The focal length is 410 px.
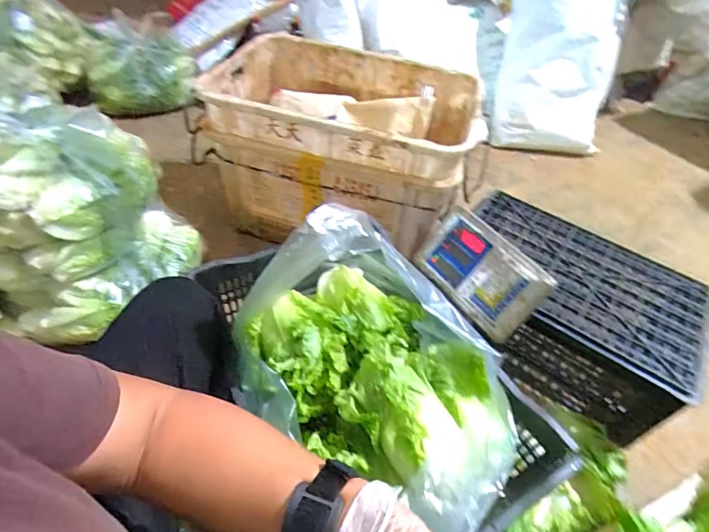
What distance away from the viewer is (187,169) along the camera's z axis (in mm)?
1215

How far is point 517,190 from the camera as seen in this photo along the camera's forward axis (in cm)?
157.4

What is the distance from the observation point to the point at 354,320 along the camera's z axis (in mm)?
700

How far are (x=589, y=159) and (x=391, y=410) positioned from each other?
1653 millimetres

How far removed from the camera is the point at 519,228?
108.9 cm

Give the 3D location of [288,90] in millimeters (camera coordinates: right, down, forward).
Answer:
(-204, -544, 1279)

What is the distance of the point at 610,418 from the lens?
2.940ft

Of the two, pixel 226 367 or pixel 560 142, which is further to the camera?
pixel 560 142

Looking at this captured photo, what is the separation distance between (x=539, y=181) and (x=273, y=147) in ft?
3.63

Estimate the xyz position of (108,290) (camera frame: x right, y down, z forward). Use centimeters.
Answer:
(-53.2, 5.4, 89.6)

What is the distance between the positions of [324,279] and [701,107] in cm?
248.8

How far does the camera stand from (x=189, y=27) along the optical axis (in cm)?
205.9

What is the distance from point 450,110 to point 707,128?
1753mm

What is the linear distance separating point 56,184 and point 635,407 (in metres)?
1.25

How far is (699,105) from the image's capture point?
216.5 centimetres

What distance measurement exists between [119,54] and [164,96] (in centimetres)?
22.6

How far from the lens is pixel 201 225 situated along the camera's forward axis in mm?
1296

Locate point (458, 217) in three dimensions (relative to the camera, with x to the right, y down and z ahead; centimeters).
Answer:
(20.4, -9.4, 80.1)

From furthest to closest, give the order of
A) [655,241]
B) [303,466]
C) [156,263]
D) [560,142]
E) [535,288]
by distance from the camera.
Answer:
1. [560,142]
2. [655,241]
3. [156,263]
4. [535,288]
5. [303,466]

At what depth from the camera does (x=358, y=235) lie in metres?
0.50

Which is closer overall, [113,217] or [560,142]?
[113,217]

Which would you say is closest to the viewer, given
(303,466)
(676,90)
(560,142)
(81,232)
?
(303,466)

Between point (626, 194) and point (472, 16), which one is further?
point (472, 16)
